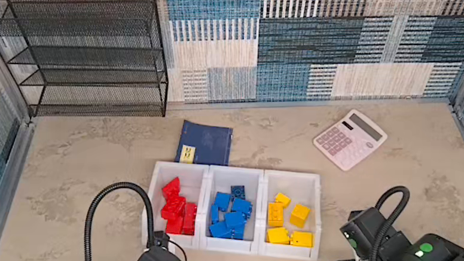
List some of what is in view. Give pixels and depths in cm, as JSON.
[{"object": "black wire mesh shelf", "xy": [70, 47], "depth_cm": 111.8}, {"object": "blue notebook", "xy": [198, 143], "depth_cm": 113.5}, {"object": "pink calculator", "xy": [345, 142], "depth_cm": 111.8}]
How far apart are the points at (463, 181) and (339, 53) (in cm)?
42.9
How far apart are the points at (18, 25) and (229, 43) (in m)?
0.486
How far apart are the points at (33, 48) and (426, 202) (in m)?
0.991
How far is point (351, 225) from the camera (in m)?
0.670
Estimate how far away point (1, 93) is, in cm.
115.7
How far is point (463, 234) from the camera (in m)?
0.977
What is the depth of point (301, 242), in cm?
93.4
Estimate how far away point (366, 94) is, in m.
1.256
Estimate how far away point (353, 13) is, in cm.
106.3
